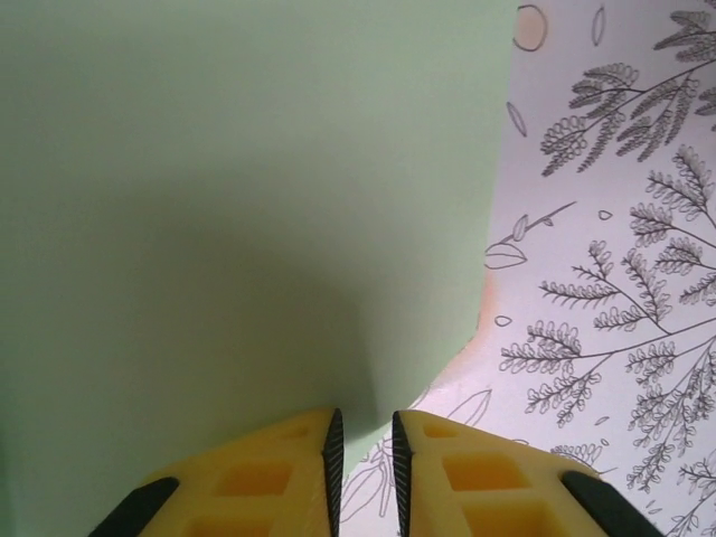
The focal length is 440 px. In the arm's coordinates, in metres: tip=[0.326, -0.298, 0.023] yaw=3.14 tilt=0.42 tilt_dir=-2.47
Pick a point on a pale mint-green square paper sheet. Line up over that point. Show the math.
Pale mint-green square paper sheet: pixel (247, 184)
Where the gripper would land: (361, 414)
Error right in the image ≈ -0.021 m
Error up in the image ≈ 0.052 m
Image right, in the arm's axes = (cos(yaw), sin(yaw)) = (cos(3.14), sin(3.14)) = (-1.000, 0.002)
Image up, in the arm's axes = (-sin(yaw), cos(yaw)) = (-0.002, -1.000)
Move = error right × image right + error up × image up = -0.021 × (-1.000, 0.002) + 0.052 × (-0.002, -1.000) = (0.021, -0.052) m
New position = tip + move = (0.326, -0.298) + (0.021, -0.052) = (0.347, -0.350) m
Distance to move = √(0.021² + (-0.052)²) = 0.056 m
Already lined up (within 0.02 m)? 0.056 ≥ 0.02, so no
